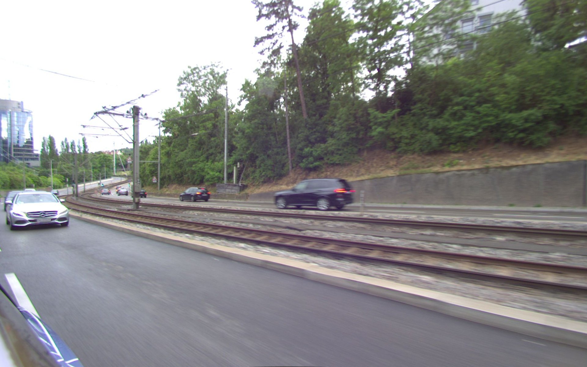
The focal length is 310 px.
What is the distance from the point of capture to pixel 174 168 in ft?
152

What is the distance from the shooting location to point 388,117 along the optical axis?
22587mm

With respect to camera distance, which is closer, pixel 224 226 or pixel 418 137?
pixel 224 226

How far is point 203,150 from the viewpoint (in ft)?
141

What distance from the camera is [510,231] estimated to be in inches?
312

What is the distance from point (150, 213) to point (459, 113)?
68.2 ft

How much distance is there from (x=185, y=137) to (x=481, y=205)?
38.6 metres

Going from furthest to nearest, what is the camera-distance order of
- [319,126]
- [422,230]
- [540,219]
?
[319,126], [540,219], [422,230]

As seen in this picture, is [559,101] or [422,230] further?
[559,101]

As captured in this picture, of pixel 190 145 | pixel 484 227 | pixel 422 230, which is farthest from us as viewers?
pixel 190 145

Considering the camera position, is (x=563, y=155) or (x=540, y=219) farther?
(x=563, y=155)

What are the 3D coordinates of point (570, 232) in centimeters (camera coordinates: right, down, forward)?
(662, 115, 717)

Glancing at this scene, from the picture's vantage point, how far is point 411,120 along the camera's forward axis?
23.5 meters

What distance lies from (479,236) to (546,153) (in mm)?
13608

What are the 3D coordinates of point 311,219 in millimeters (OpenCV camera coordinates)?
(893, 1410, 12063)

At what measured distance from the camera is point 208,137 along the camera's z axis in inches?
1568

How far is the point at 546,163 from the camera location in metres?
15.8

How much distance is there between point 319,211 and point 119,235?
10.5 m

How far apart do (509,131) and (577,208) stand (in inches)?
214

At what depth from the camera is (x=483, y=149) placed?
64.1 ft

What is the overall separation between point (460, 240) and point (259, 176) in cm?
2520

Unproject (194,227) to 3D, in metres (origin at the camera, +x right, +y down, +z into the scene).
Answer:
(-4.01, 1.87, 12.96)

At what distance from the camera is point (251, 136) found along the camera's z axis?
2977cm
